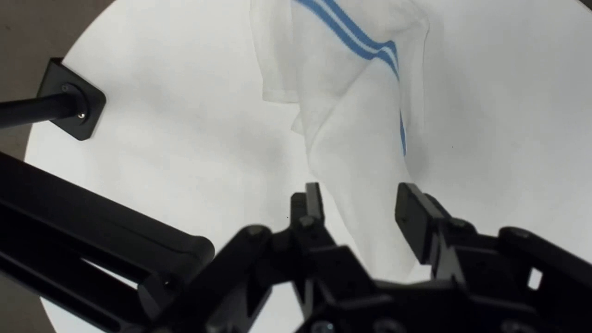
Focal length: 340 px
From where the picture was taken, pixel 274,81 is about 40.5 cm away.
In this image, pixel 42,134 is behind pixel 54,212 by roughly 24.8 cm.
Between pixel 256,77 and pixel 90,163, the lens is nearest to pixel 256,77.
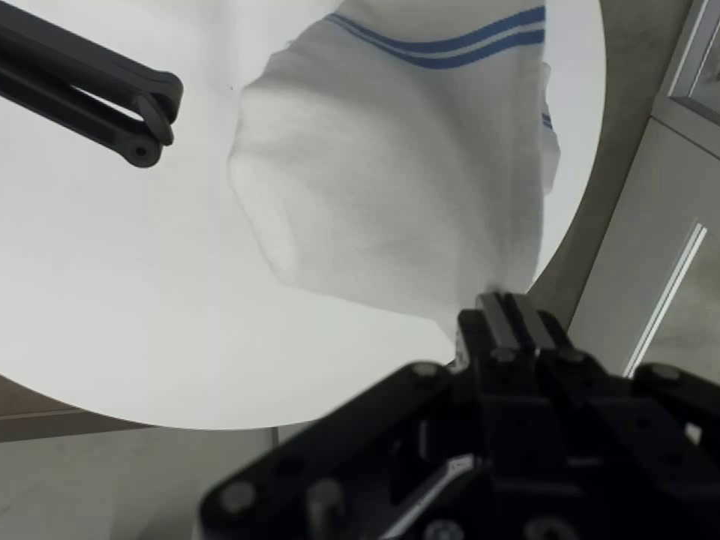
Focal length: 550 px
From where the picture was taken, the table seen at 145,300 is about 74.6 cm away.
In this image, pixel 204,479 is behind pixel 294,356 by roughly 106.8 cm.
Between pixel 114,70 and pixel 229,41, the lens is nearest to pixel 114,70.
